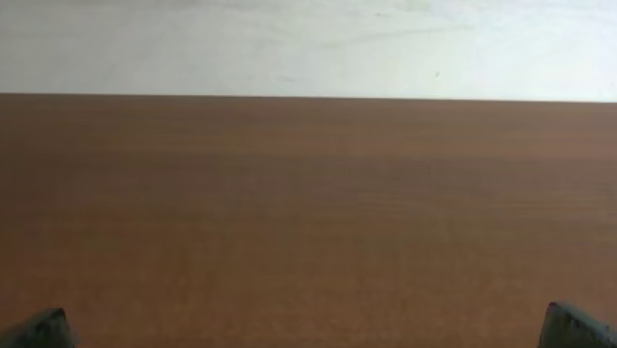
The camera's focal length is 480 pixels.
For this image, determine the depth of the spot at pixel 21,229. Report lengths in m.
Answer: 0.401 m
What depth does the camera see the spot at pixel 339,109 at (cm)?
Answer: 60.4 cm
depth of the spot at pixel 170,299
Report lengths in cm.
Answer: 33.7 cm
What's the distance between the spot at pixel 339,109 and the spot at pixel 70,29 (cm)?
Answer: 35.1 cm
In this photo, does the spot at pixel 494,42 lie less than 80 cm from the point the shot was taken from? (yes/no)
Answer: Yes
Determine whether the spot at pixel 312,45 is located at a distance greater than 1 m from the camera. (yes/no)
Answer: No
